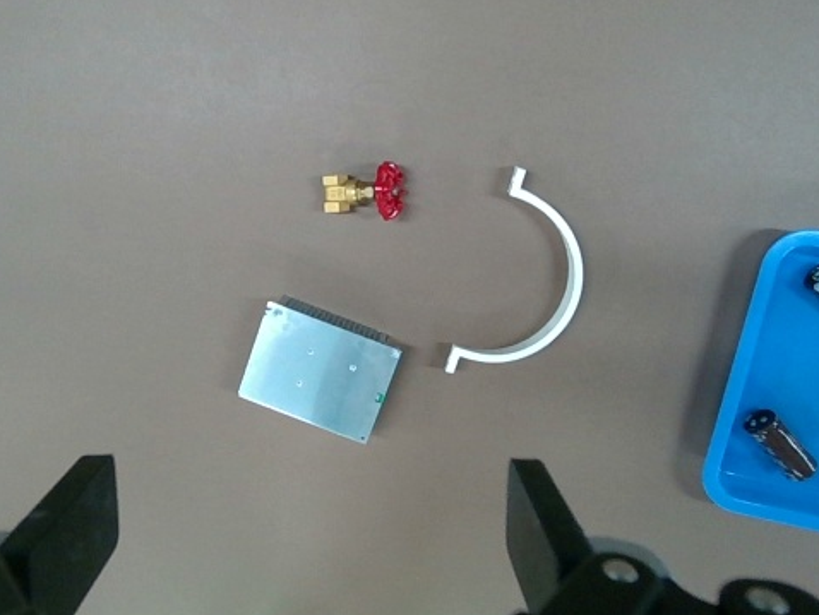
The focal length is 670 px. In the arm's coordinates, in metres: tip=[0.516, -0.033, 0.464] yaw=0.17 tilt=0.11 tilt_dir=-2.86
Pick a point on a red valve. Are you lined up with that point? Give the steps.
Red valve: pixel (391, 177)
Going straight down, the gripper lands at: (395, 259)
Error right in the image ≈ -0.001 m
Error up in the image ≈ 0.077 m
Image right, in the arm's axes = (cos(yaw), sin(yaw)) = (cos(0.17), sin(0.17)) = (0.986, 0.169)
Image up, in the arm's axes = (-sin(yaw), cos(yaw)) = (-0.169, 0.986)
Move = error right × image right + error up × image up = -0.001 × (0.986, 0.169) + 0.077 × (-0.169, 0.986) = (-0.014, 0.076) m
Target = tip + move = (0.516, -0.033) + (-0.014, 0.076) = (0.502, 0.043) m
Length of the move = √((-0.014)² + 0.076²) = 0.077 m
Lined up (within 0.02 m)? 0.077 ≥ 0.02, so no
